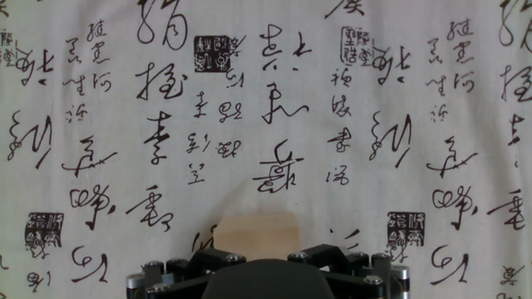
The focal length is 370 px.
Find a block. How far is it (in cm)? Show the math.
Pixel: (259, 237)
Opposite edges: (213, 240), (298, 235)
Span in the image = √((298 - 213)² + (240 - 235)²) = 85 px
Actual span ≈ 5.9 cm
Distance from the camera = focal length × actual span / span in the image = 370 × 5.9 / 85 = 25.7 cm
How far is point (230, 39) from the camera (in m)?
0.313
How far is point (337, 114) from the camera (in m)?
0.311
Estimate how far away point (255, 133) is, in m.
0.314
